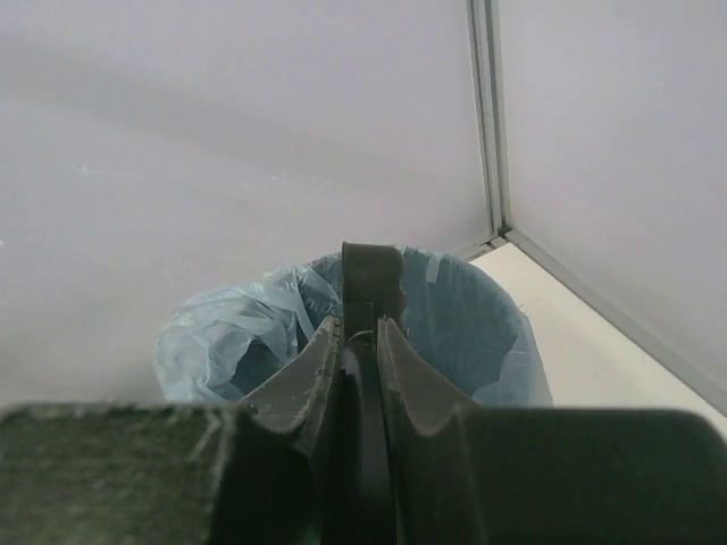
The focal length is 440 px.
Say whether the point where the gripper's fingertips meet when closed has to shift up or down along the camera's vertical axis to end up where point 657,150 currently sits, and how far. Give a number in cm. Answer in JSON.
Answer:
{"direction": "up", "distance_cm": 14.2}

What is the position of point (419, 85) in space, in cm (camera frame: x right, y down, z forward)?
(7.6, -26.5, 61.4)

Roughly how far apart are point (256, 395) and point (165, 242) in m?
0.576

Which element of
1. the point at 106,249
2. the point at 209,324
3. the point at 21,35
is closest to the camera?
the point at 209,324

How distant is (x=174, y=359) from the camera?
0.335m

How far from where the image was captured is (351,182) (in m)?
0.657

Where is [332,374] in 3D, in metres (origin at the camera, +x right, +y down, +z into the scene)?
(-0.007, 0.022, 0.098)

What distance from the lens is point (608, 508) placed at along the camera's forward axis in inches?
1.15

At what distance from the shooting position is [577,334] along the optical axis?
58.1 centimetres

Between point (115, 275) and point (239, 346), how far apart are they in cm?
36.1

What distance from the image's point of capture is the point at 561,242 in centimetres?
66.5

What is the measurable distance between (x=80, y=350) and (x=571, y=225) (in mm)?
730

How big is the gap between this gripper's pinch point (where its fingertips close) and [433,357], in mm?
270

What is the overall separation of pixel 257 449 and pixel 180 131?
566 millimetres

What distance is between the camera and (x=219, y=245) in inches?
24.88

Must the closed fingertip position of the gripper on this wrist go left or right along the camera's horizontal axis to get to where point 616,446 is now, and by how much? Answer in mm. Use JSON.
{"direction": "right", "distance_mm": 20}

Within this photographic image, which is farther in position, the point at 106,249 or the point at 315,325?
the point at 106,249

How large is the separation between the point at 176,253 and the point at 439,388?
23.52 inches

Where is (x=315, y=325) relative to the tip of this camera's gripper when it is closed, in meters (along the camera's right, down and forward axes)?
(-0.042, 0.026, 0.237)

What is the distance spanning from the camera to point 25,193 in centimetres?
50.3

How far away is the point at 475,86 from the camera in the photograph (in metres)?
0.642

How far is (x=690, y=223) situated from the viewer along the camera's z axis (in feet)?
1.429

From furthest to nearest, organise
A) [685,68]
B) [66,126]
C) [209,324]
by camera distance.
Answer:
[66,126]
[685,68]
[209,324]

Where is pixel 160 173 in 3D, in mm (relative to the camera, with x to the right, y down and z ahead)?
(-255, -128, 547)

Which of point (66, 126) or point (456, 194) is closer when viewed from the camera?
point (66, 126)

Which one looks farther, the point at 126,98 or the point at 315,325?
the point at 126,98

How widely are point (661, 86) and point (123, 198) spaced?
596 mm
